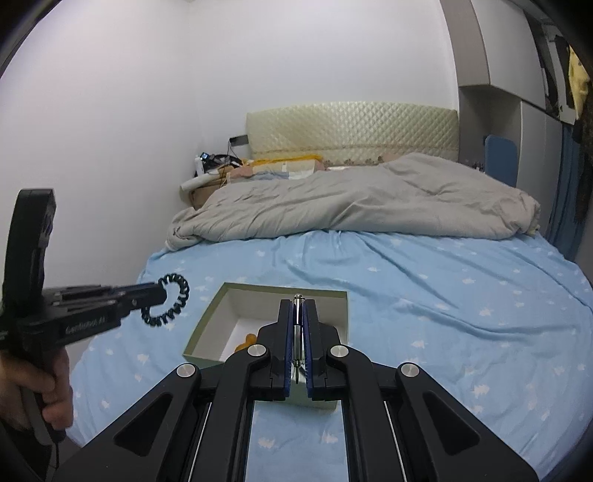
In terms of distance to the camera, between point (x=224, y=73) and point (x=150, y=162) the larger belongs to point (x=224, y=73).
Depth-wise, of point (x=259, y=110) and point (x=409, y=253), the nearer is point (x=409, y=253).
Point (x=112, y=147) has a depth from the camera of 0.85 meters.
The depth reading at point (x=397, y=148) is 1.53 meters.
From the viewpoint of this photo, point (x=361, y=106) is 1.44 meters away.
